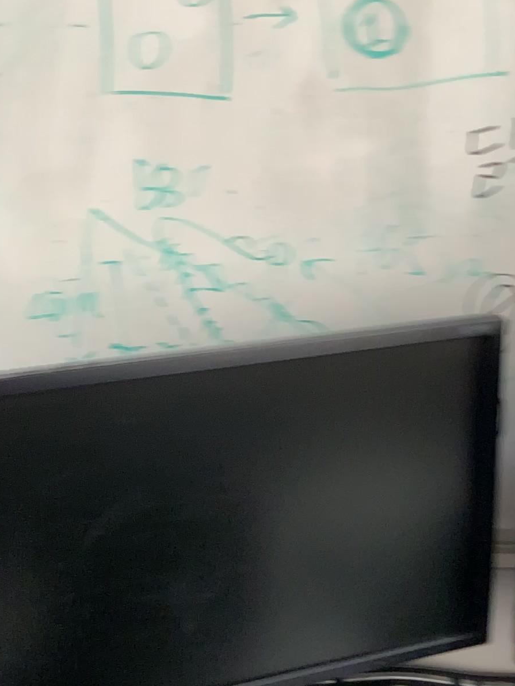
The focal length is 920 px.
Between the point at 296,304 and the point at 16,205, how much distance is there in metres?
0.31

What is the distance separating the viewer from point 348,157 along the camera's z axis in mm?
935

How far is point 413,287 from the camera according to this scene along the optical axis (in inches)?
38.4

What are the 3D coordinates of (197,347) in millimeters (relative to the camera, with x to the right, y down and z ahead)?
(-53, 4, 810)

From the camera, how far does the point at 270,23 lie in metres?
0.89

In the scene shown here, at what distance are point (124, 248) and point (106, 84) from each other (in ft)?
0.55

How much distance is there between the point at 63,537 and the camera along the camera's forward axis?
0.81 meters

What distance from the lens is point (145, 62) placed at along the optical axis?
35.8 inches

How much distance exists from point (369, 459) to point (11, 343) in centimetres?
41

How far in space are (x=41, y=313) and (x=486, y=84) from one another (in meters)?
0.52

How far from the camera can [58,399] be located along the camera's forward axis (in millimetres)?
776

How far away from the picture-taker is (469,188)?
940 mm

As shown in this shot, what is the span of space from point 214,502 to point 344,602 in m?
0.19

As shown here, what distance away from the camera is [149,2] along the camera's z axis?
891 millimetres

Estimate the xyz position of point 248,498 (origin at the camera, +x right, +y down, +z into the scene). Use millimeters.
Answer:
(-8, 145, 858)

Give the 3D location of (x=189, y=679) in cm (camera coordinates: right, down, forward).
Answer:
(-7, 33, 90)

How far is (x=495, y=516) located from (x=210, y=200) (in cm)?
49

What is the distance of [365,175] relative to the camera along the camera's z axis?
0.94 meters
